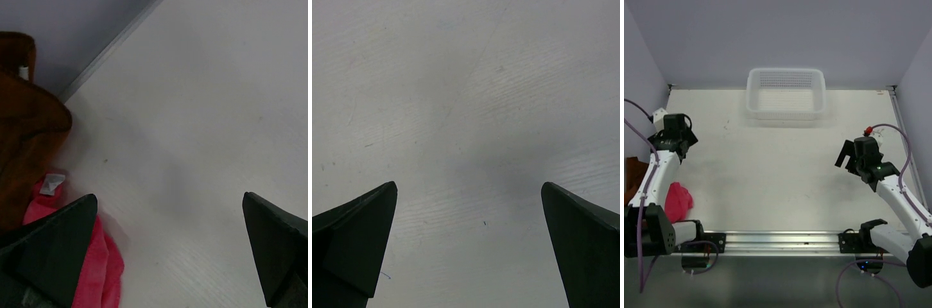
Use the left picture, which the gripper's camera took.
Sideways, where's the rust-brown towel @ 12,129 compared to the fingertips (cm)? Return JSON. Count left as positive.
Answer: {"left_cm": 16.2}
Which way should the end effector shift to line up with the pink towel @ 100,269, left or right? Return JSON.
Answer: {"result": "left"}
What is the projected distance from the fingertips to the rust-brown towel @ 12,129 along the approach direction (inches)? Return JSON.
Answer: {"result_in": 4.1}
